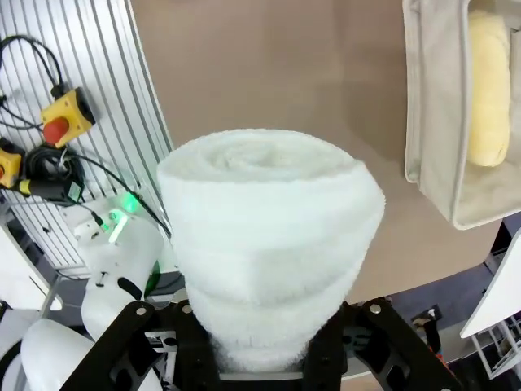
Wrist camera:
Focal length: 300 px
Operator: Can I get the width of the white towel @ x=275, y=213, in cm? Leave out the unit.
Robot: 6.1
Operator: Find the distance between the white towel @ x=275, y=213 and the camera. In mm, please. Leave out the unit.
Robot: 68
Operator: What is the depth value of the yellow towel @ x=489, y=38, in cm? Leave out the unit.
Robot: 25.9
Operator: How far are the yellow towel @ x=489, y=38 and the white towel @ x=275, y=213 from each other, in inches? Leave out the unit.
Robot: 16.2
